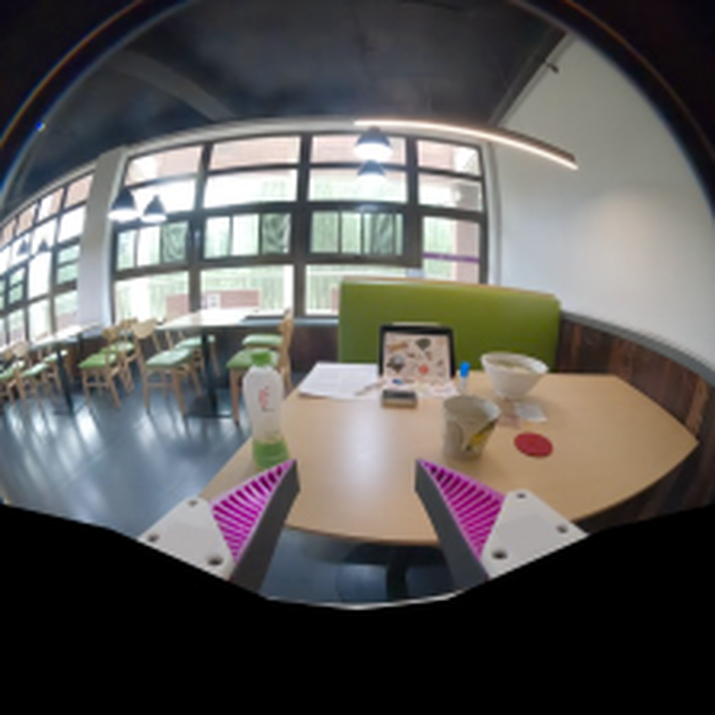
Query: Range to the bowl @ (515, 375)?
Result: The bowl @ (515, 375) sits about 62.5 centimeters away.
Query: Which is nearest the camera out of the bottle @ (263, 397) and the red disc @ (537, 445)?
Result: The bottle sits closer.
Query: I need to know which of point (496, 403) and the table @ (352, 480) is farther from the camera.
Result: Point (496, 403), it's more distant.
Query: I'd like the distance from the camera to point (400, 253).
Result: Its depth is about 329.9 centimeters.
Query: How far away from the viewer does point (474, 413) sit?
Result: Looks like 48.8 centimeters.
